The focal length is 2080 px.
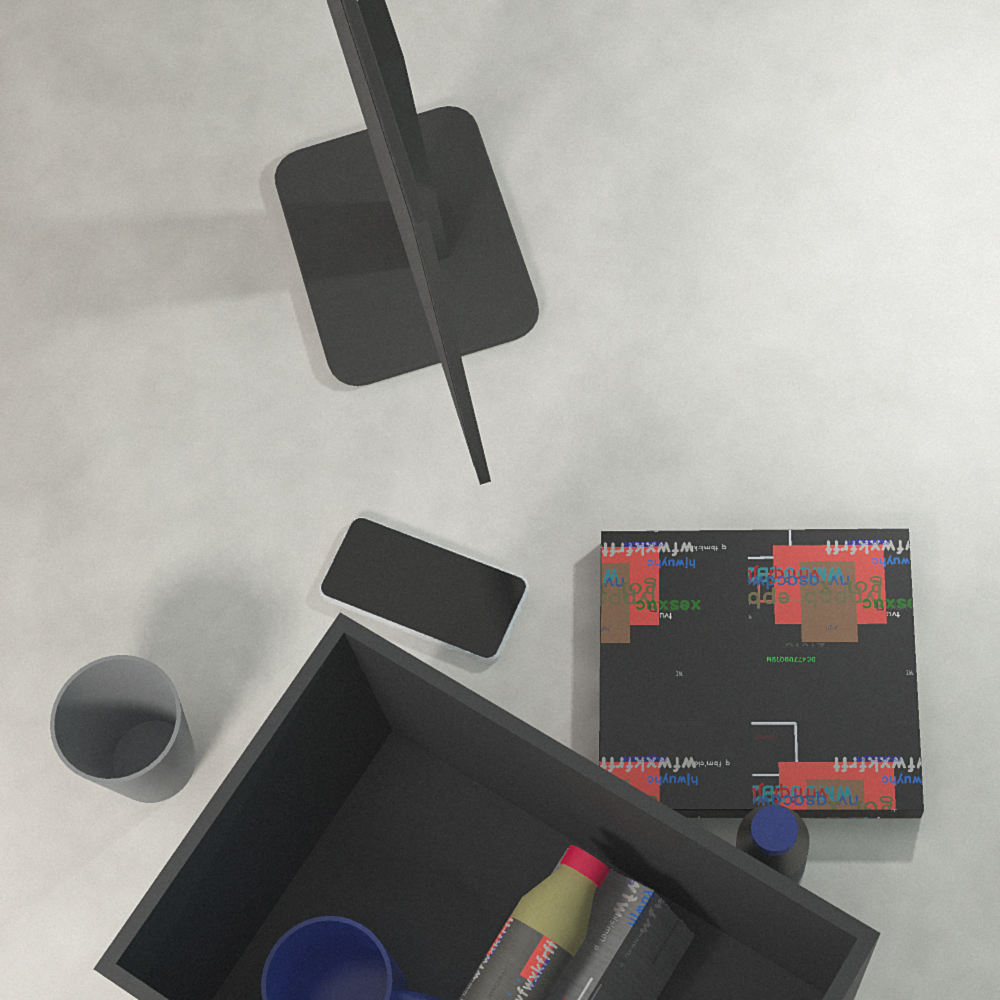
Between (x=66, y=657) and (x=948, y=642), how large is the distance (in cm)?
64.4

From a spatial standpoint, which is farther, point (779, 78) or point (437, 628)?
point (779, 78)

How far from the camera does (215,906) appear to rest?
1.34 meters

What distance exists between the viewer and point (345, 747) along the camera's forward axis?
1.42m

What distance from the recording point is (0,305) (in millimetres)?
1663

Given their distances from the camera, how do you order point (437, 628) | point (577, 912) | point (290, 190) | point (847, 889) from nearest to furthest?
point (577, 912), point (847, 889), point (437, 628), point (290, 190)

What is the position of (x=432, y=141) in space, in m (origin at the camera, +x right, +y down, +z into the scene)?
(-0.054, -0.288, 1.674)

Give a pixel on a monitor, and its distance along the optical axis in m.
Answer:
(368, 243), 1.643 m

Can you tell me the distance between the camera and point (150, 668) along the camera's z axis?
1.42m

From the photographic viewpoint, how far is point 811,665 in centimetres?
146.3

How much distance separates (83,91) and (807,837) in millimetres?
869

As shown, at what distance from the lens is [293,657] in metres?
1.52

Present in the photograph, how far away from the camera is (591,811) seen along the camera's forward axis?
132.5 centimetres

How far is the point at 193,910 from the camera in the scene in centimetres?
130.3

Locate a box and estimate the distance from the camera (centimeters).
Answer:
(761,671), 146.5 centimeters

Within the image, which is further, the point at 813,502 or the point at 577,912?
the point at 813,502

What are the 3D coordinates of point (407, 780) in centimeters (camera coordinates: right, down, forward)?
(-6.6, 19.9, 147.8)

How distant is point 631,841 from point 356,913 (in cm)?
22.6

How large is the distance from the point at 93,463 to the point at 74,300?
0.477 feet
